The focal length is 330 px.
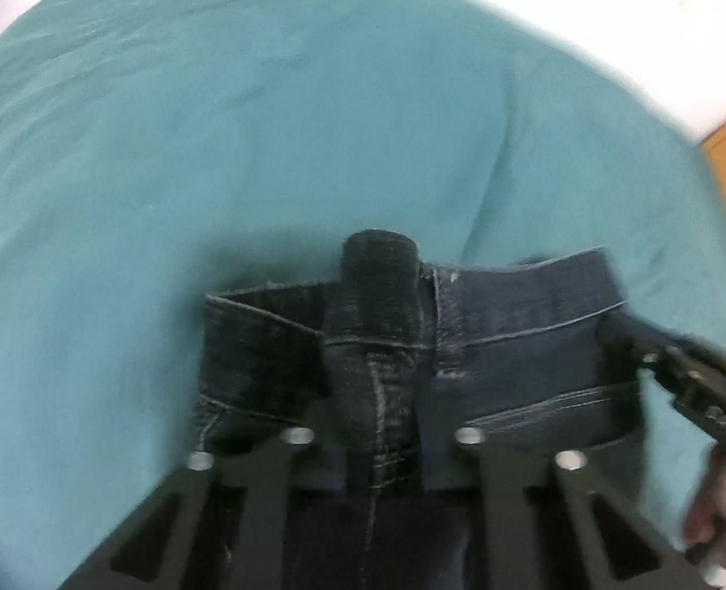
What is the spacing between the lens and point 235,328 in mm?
162

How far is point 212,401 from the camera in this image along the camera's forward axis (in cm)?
15.2

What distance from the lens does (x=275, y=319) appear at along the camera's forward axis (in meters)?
0.16

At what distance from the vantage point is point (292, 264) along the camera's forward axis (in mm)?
223

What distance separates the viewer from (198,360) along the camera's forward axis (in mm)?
187

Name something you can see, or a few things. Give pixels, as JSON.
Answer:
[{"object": "teal bed sheet", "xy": [225, 116]}]

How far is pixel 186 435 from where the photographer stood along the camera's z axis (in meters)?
0.17

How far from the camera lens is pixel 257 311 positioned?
163 mm

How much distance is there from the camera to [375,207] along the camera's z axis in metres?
0.24
